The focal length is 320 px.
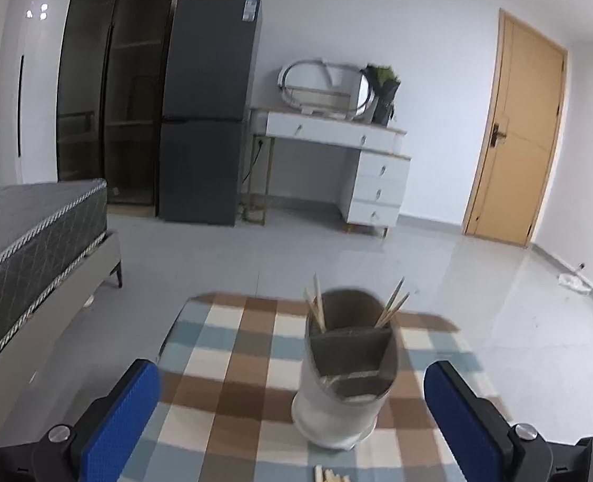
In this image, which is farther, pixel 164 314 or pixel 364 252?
pixel 364 252

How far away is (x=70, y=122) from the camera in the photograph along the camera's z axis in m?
1.629

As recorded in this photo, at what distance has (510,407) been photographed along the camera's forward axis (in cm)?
81.3

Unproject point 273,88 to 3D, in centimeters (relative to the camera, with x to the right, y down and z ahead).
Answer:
(-15.8, -107.1, 209.7)

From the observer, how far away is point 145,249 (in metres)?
1.509

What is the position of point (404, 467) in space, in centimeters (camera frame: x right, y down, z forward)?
(13.7, 27.6, 31.5)

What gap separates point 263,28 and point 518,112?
7.161ft

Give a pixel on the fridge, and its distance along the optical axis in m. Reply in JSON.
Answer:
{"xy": [208, 112], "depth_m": 1.635}

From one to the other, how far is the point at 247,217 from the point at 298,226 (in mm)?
343

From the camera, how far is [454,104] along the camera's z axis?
217.1 cm

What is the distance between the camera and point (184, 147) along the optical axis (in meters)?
1.699

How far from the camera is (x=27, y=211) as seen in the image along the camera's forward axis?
705 mm

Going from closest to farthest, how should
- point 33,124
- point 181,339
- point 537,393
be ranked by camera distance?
point 181,339 < point 537,393 < point 33,124

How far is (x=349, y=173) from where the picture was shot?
2.097m

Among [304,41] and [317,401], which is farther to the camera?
[304,41]

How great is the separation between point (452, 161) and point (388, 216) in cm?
89.6

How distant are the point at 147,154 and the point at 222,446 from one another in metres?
1.843

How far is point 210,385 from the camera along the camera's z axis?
0.409 metres

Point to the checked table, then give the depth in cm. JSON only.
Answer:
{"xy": [208, 449], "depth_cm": 31.2}

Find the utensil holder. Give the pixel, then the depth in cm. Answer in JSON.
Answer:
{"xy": [345, 391], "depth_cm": 30.9}
